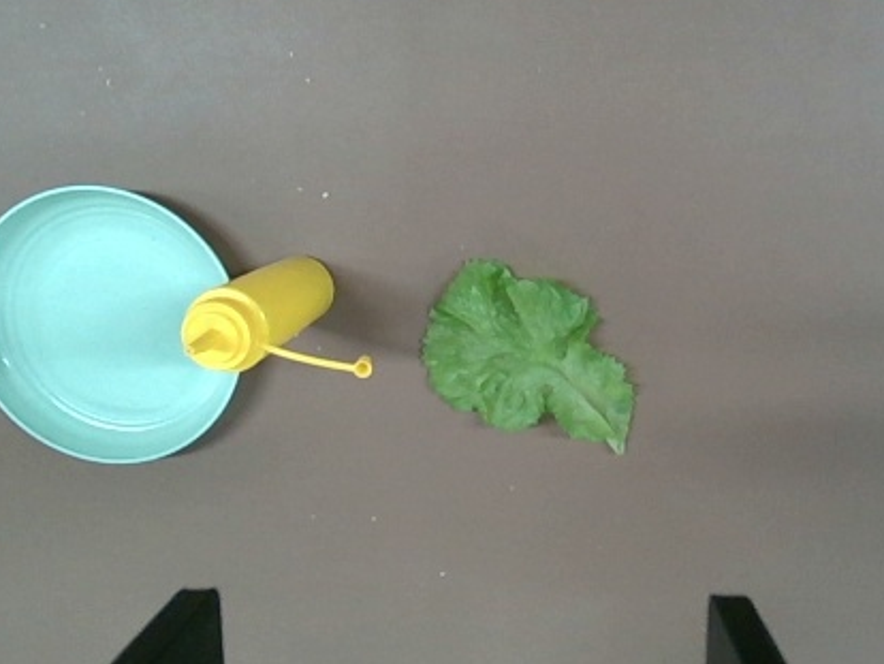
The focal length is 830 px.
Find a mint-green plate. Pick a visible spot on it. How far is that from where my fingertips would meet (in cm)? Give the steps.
Where the fingertips would meet: at (472, 614), depth ≈ 16.4 cm
Mint-green plate: at (86, 276), depth ≈ 58.1 cm
Ahead = object depth − fingertip depth = 58.1 − 16.4 = 41.7 cm
Right of the fingertips ≈ -30.1 cm
Down from the fingertips ≈ -8.6 cm
Total distance = √(ahead² + right² + down²) = √(41.7² + (-30.1)² + (-8.6)²) = 52.1 cm
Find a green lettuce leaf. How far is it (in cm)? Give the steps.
Location: (509, 353)
Edges: (428, 329), (624, 373)
Size in pixels = √((624 − 428)² + (373 − 329)²) = 201 px
Physical size ≈ 14.0 cm
Depth = focal length × physical size ÷ size in pixels = 830 × 14.0 ÷ 201 = 57.8 cm
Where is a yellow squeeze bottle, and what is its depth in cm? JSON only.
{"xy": [238, 325], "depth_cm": 43.5}
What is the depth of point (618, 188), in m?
0.559
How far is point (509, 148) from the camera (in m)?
0.556
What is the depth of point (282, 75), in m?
0.552
